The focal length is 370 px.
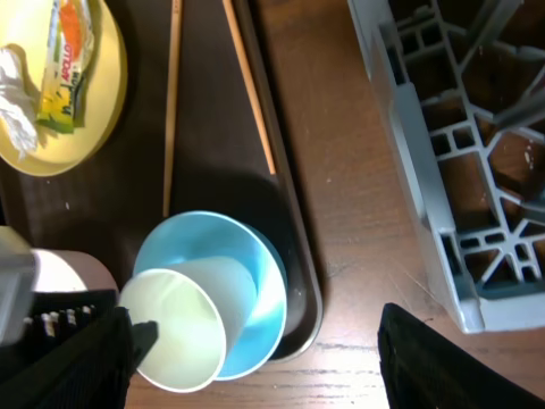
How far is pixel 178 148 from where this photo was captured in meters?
0.304

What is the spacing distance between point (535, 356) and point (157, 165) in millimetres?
302

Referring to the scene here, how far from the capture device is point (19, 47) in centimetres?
34.8

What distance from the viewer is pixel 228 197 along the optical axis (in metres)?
0.294

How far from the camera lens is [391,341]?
0.292 feet

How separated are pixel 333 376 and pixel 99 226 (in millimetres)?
241

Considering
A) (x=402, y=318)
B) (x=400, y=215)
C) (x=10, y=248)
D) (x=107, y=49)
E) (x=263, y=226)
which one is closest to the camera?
(x=402, y=318)

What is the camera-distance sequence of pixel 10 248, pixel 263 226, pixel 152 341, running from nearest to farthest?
pixel 10 248, pixel 152 341, pixel 263 226

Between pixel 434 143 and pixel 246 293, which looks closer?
pixel 434 143

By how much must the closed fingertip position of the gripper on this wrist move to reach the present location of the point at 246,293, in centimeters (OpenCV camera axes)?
(-1.2, 2.9, 16.6)

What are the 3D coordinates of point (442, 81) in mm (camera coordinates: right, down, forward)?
(104, -76, 233)

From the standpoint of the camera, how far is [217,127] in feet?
0.960

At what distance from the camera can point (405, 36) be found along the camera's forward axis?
0.759 ft

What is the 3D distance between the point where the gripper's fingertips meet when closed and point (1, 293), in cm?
11.6

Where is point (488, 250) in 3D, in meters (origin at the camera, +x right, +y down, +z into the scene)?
(0.122, 0.026, 0.216)

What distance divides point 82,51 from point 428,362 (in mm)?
363

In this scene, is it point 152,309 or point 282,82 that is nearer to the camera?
point 152,309

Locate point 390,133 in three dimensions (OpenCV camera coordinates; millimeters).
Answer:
(77, -47, 247)

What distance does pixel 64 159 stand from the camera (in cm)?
33.8

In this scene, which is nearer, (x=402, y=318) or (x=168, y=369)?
(x=402, y=318)

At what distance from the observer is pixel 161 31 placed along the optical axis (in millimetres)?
302

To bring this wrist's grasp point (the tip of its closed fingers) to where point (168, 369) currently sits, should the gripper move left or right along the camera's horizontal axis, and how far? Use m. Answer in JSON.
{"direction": "left", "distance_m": 0.061}

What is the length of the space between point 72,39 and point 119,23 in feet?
0.160

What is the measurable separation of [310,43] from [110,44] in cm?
17.7

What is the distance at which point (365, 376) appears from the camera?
273 millimetres

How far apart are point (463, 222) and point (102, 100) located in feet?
0.998

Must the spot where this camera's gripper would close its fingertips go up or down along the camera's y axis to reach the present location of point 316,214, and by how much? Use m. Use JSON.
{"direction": "up", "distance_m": 0.027}
